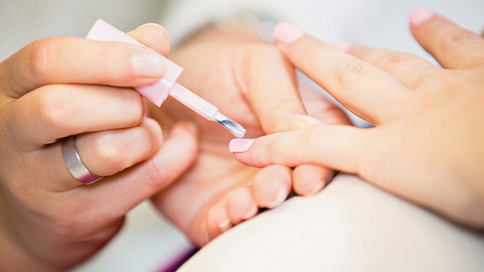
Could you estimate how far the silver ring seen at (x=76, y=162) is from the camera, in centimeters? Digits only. 18.1
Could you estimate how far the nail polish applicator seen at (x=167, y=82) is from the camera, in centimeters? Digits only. 16.8
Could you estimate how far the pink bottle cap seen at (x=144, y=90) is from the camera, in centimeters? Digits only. 17.1
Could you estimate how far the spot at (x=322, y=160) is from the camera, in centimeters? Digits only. 16.5
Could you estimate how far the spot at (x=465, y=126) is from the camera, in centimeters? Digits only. 14.3
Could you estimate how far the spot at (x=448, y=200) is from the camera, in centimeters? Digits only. 14.7
